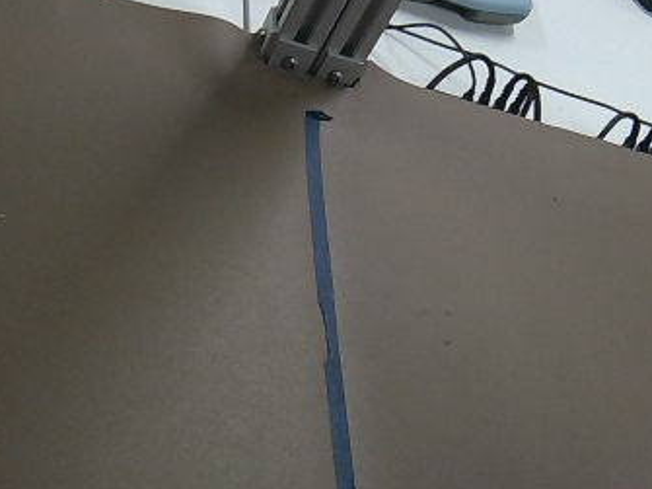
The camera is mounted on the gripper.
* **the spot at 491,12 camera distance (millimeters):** 910
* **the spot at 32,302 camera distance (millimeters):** 415
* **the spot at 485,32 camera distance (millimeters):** 920
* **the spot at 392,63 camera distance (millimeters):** 819
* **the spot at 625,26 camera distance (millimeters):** 1062
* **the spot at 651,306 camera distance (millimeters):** 607
